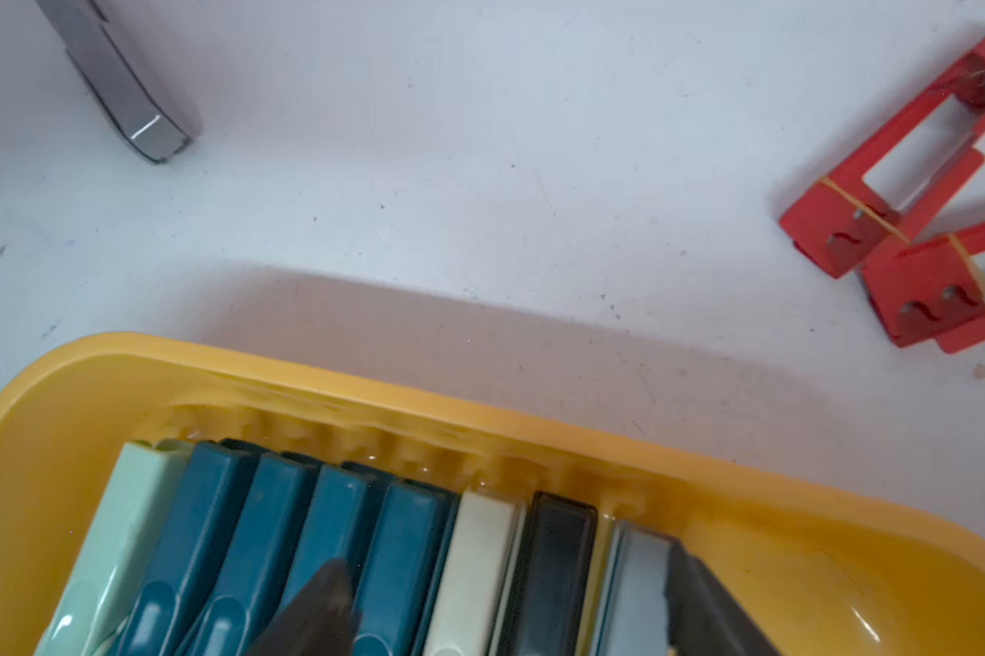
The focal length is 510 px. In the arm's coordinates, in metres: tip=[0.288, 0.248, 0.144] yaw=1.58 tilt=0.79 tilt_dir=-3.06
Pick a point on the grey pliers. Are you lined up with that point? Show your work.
Grey pliers: pixel (633, 629)
Spot straight below the gripper: (555, 535)
Gap right in the image ≈ 0.028 m
Gap up in the image ≈ -0.029 m
Image right, in the arm's axes = (cos(yaw), sin(yaw)) = (cos(1.58), sin(1.58)) = (-0.009, 1.000)
Image up, in the arm's axes = (-sin(yaw), cos(yaw)) = (-1.000, -0.009)
Move = gap right × image right + gap up × image up = 0.028 × (-0.009, 1.000) + (-0.029) × (-1.000, -0.009) = (0.029, 0.028) m
Target = tip + move = (0.288, 0.248) + (0.029, 0.028) = (0.317, 0.276) m
Distance to move = √(0.029² + 0.028²) = 0.040 m
Lined up (within 0.02 m)? 0.040 ≥ 0.02, so no
